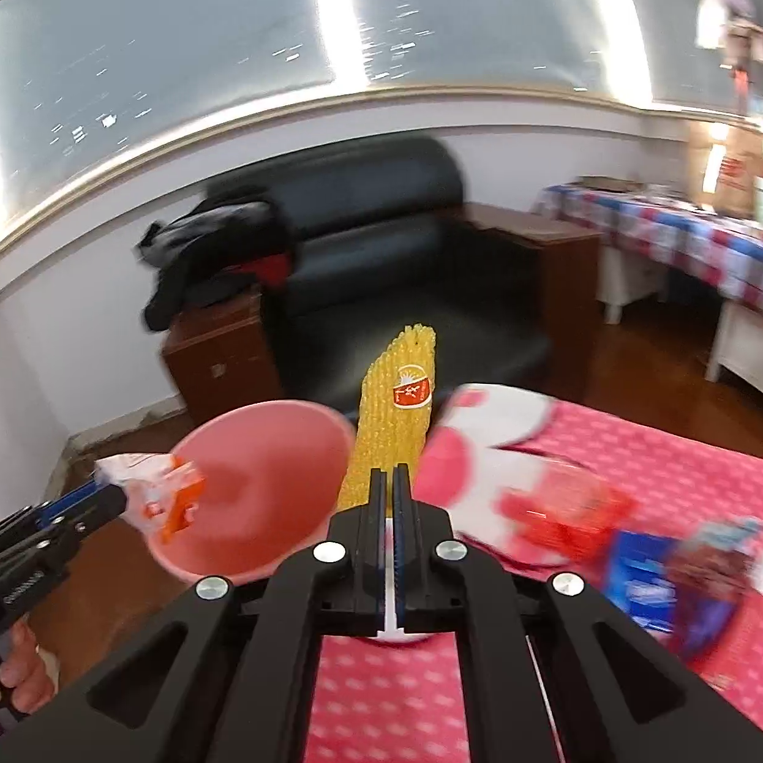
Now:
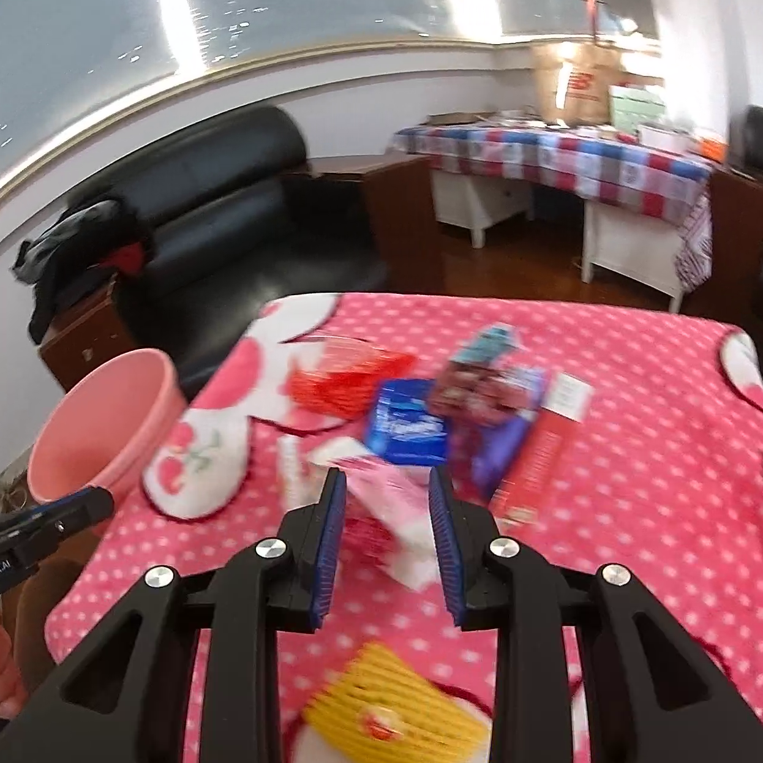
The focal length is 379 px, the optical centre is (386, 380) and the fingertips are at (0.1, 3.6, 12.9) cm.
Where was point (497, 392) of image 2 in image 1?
[742, 582]
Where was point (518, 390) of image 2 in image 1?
[753, 579]
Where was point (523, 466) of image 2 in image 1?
[730, 639]
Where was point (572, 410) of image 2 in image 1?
out of view
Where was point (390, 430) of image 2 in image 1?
[632, 591]
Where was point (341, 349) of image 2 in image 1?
[567, 477]
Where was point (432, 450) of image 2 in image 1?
[663, 615]
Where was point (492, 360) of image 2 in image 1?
[741, 549]
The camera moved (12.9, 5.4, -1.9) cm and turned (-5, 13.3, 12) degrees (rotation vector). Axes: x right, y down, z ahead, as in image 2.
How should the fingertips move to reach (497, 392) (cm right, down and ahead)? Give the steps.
Same point in image 1: (742, 582)
Lens distortion: too large to triangulate
Depth by eye: about 18.4 cm
Right of the camera: about 5.6 cm
Down from the camera: about 0.6 cm
From the fingertips = (right, down, depth) - fingertips = (5.6, 0.6, 18.4) - (0.1, 3.6, 12.9) = (5.5, -3.0, 5.5) cm
Would the fingertips close on that exact spot? no
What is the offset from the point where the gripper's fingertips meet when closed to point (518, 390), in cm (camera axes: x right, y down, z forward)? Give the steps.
Same point in image 1: (753, 579)
Lens distortion: too large to triangulate
Depth by eye: about 18.5 cm
Right of the camera: about 6.8 cm
Down from the camera: about 0.5 cm
From the fingertips = (right, down, depth) - fingertips = (6.8, 0.5, 18.5) - (0.1, 3.6, 12.9) = (6.7, -3.1, 5.6) cm
Would the fingertips close on that exact spot? no
